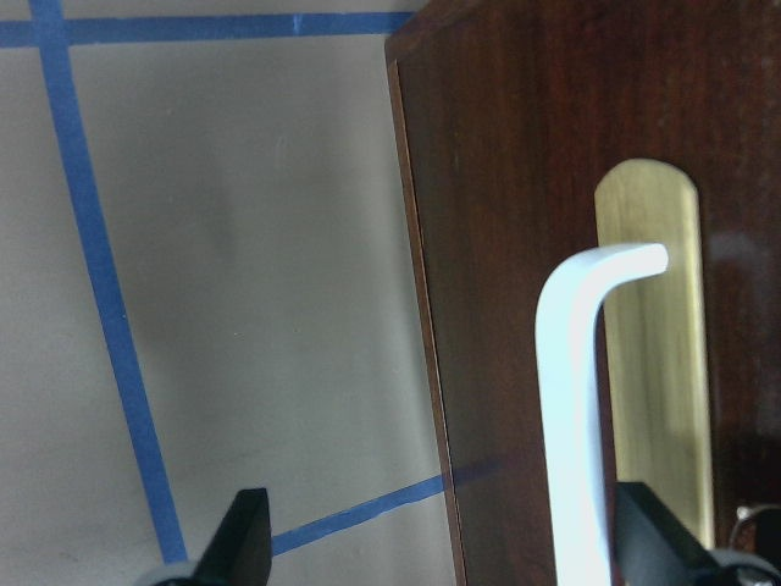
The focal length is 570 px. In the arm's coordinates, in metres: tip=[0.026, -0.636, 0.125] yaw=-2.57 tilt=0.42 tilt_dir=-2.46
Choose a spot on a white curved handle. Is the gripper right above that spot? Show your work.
White curved handle: pixel (581, 281)
Where the gripper would land: (314, 397)
Gap right in the picture ~ 0.021 m
Gap up in the picture ~ 0.062 m
Picture right, in the arm's axes = (cos(yaw), sin(yaw)) = (cos(-2.57), sin(-2.57)) = (-0.841, -0.541)
Picture up, in the arm's axes = (-sin(yaw), cos(yaw)) = (0.541, -0.841)
Move = gap right * picture right + gap up * picture up = 0.021 * (-0.841, -0.541) + 0.062 * (0.541, -0.841) = (0.016, -0.064) m
New position = tip + move = (0.026, -0.636) + (0.016, -0.064) = (0.042, -0.700) m
Distance to move = sqrt(0.016**2 + (-0.064)**2) = 0.066 m
Lined up (within 0.02 m)? 0.066 >= 0.02, so no
